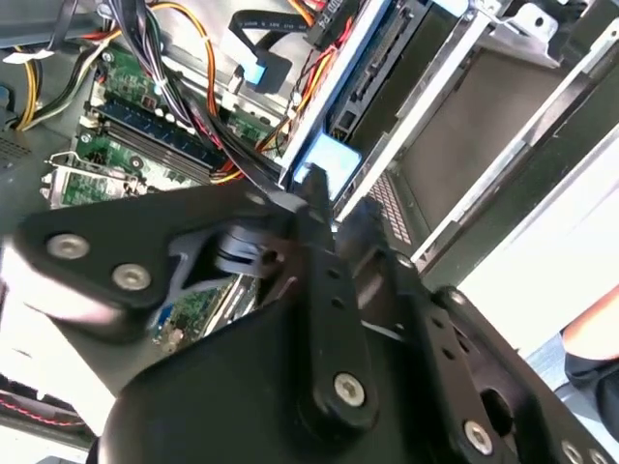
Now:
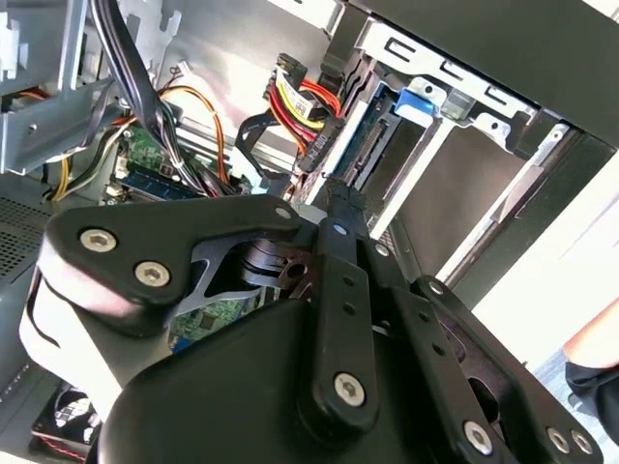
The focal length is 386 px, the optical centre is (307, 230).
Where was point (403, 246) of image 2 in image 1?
[406, 200]
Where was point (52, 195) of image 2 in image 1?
[17, 123]
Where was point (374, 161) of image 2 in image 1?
[391, 64]
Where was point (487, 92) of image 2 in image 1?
out of view
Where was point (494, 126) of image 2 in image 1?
[539, 22]
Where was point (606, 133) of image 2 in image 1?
out of view
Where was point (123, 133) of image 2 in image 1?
[101, 55]
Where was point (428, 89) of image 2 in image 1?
out of view
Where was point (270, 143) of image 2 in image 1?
hidden
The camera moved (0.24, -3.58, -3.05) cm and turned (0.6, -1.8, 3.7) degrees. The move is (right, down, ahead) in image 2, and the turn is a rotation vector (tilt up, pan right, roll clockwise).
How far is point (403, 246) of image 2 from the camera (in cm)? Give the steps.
Same point in image 1: (406, 200)
Lens distortion: small
Without the rotation = (406, 200) rotated by (-0.6, 1.8, -3.7) degrees = (417, 197)
Parallax in y = 197 - 246 = -49 px
Pixels from centre = 197 - 230 = -33 px
Depth = (focal length · move down - pixels from centre · move ahead) / parallax = (386 · (-3.58) - (-33) · (-3.05)) / (-49) = (-1381.88 - 100.65) / (-49) = -1482.53 / (-49) = 30.3 cm
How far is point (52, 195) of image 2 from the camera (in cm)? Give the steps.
Same point in image 1: (17, 123)
Lens distortion: small
Without the rotation = (17, 123) rotated by (-0.6, 1.8, -3.7) degrees = (30, 148)
Parallax in y = 148 - 195 = -47 px
Pixels from centre = 148 - 230 = -82 px
Depth = (focal length · move down - pixels from centre · move ahead) / parallax = (386 · (-3.58) - (-82) · (-3.05)) / (-47) = (-1381.88 - 250.1) / (-47) = -1631.98 / (-47) = 34.7 cm
